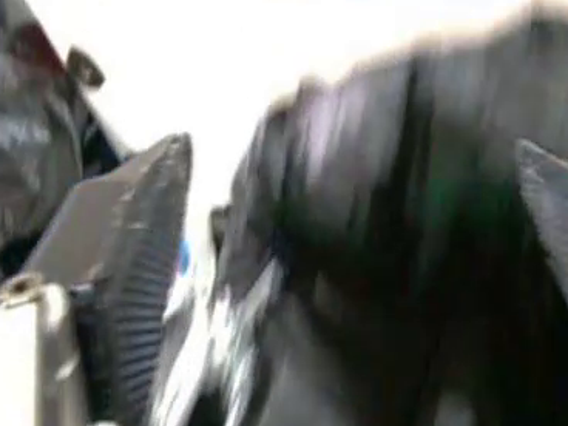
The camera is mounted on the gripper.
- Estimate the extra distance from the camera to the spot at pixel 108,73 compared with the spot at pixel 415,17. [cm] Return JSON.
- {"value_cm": 25.0}
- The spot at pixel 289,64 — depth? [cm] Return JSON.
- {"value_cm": 60.0}
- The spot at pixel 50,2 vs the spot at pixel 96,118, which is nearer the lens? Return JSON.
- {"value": "spot at pixel 50,2"}
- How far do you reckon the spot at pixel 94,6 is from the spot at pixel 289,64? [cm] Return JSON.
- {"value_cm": 28.5}
